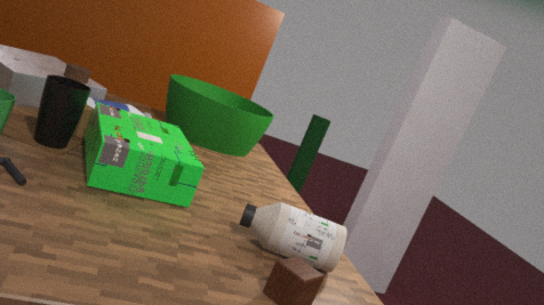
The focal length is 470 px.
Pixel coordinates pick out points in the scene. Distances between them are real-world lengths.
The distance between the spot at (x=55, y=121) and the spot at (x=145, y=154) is 14.6 centimeters.
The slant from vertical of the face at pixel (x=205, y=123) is 14 degrees.
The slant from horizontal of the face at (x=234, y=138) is 75 degrees.
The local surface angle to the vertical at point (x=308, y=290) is 0 degrees.
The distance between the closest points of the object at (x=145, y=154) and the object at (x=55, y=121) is 1.9 centimeters.
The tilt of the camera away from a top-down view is 78 degrees.
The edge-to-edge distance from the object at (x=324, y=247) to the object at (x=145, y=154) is 7.1 centimeters.
